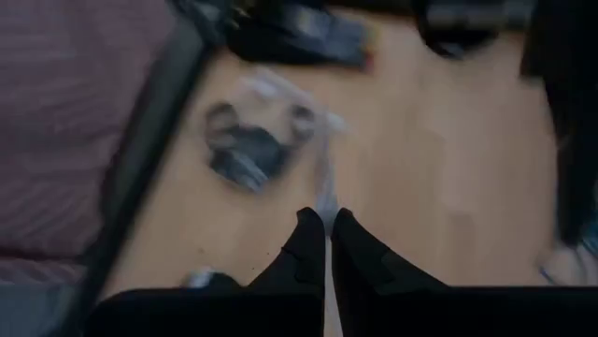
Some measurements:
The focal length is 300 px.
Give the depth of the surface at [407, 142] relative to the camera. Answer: 384 mm from the camera.
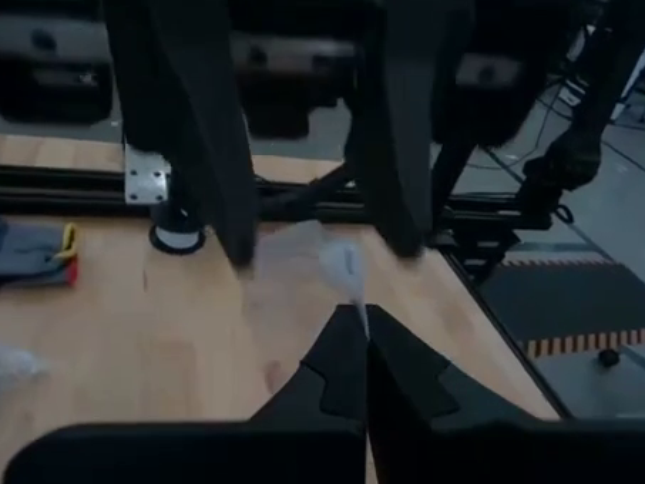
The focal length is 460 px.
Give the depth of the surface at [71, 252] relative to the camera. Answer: 466 mm from the camera.
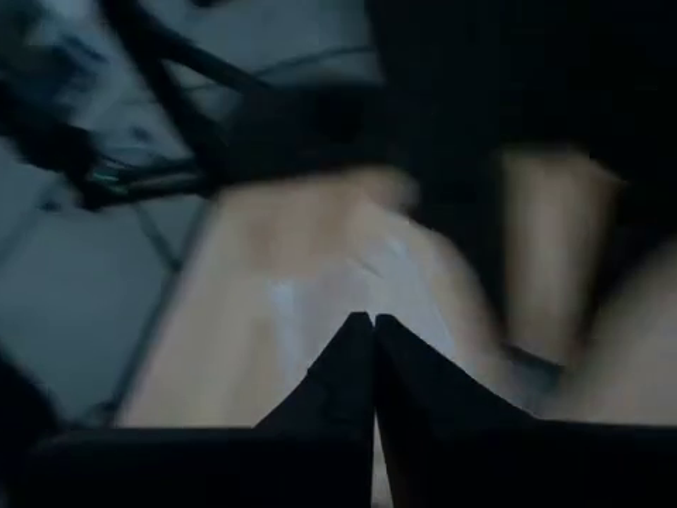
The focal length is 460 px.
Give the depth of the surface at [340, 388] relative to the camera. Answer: 68 mm from the camera.
